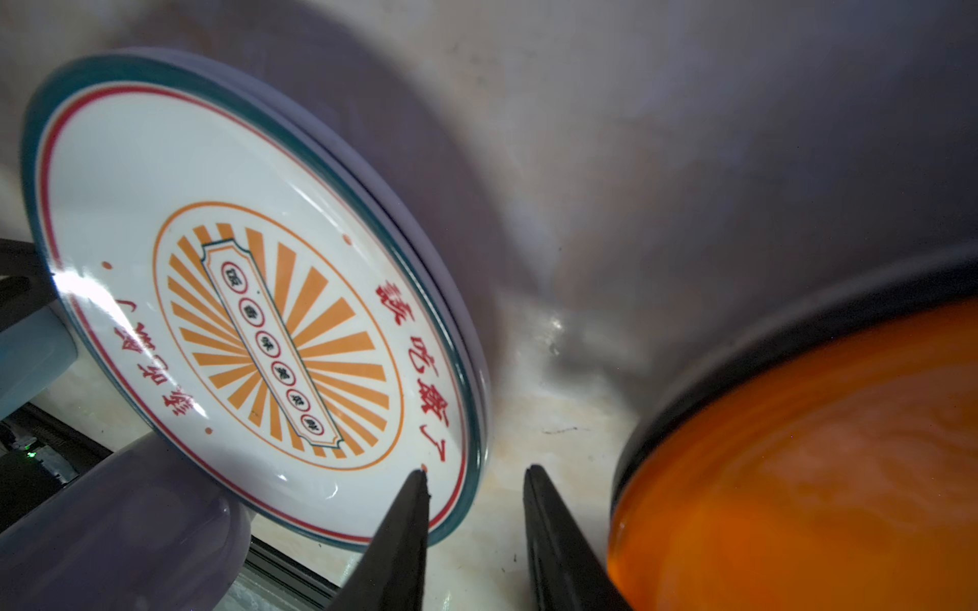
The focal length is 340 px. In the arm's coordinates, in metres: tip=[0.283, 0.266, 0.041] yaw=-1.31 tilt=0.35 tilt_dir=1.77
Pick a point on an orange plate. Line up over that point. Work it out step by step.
Orange plate: at (803, 499)
Where the gripper would land: (484, 457)
Offset right in the picture ≈ 0.078 m
Offset up in the picture ≈ 0.008 m, ignoring height (the point only appears below the landing spot because of the viewpoint)
Picture right, in the arm's axes = (cos(yaw), sin(yaw)) = (cos(-1.31), sin(-1.31)) = (0.258, -0.966)
Picture up, in the arm's axes = (-sin(yaw), cos(yaw)) = (0.966, 0.258)
Move = offset right · picture right + offset up · picture up = 0.078 · (0.258, -0.966) + 0.008 · (0.966, 0.258) = (0.028, -0.073) m
New position = tip + move = (0.283, 0.266) + (0.028, -0.073) = (0.311, 0.193) m
Length of the move = √(0.028² + (-0.073)²) = 0.078 m
Lined up before the move (within 0.02 m)? 0.078 ≥ 0.02, so no
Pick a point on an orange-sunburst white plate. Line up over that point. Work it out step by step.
Orange-sunburst white plate: at (252, 298)
Where the gripper would land: (484, 457)
Offset right in the picture ≈ -0.088 m
Offset up in the picture ≈ 0.033 m
Picture right, in the arm's axes = (cos(yaw), sin(yaw)) = (cos(-1.31), sin(-1.31)) = (0.258, -0.966)
Picture up, in the arm's axes = (-sin(yaw), cos(yaw)) = (0.966, 0.258)
Move = offset right · picture right + offset up · picture up = -0.088 · (0.258, -0.966) + 0.033 · (0.966, 0.258) = (0.009, 0.094) m
New position = tip + move = (0.283, 0.266) + (0.009, 0.094) = (0.292, 0.360) m
Length of the move = √(0.009² + 0.094²) = 0.094 m
Lined up before the move (within 0.02 m)? 0.094 ≥ 0.02, so no
